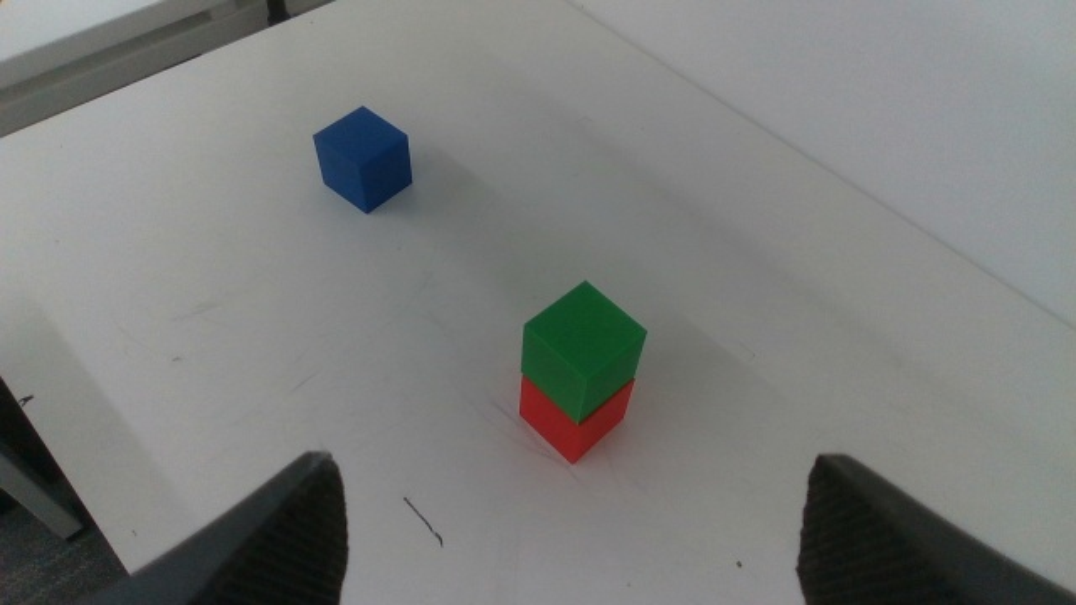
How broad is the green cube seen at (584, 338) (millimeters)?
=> The green cube seen at (584, 338): about 68 mm.
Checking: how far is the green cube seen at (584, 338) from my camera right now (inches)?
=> That's 16.3 in.
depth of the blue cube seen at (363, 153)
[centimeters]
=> Estimated at 56.0 cm.
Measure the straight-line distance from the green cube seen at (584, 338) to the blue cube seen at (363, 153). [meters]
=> I'd say 0.247 m.
